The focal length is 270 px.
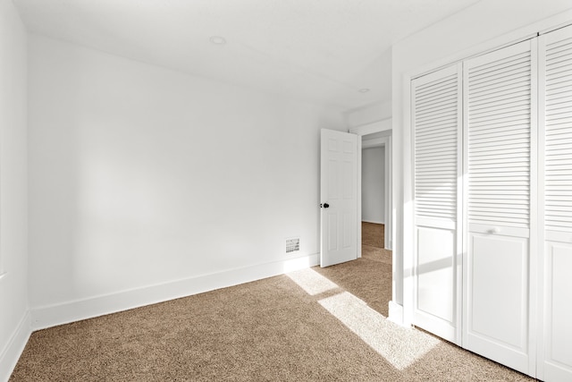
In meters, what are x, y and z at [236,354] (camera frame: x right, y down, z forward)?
(-0.36, 1.19, 1.99)

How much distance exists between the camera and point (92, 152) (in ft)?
8.43

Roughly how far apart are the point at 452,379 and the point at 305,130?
3.27m

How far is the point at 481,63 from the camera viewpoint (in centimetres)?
191

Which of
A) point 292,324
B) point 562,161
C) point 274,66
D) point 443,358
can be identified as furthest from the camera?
point 274,66

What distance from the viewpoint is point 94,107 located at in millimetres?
2580

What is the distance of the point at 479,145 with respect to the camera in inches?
75.4

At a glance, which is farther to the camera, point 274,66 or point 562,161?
point 274,66

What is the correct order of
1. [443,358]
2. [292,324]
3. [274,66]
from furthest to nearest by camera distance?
[274,66] → [292,324] → [443,358]

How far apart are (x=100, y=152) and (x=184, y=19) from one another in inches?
57.3

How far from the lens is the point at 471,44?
6.37ft

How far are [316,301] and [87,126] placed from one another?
2.83 m

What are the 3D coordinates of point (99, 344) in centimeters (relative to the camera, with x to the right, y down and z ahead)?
(-143, 118, 211)

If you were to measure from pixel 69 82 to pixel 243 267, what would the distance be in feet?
8.58

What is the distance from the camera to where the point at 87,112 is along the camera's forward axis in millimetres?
2545

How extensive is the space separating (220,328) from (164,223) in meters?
1.27

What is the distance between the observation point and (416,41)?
228cm

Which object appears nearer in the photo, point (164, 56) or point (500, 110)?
point (500, 110)

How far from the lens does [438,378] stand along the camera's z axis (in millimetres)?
1718

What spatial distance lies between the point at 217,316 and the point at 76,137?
2.10 metres

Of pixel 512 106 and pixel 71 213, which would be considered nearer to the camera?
pixel 512 106

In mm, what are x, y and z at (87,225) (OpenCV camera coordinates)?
(-1842, 323, 2537)

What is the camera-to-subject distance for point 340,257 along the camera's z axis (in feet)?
14.3
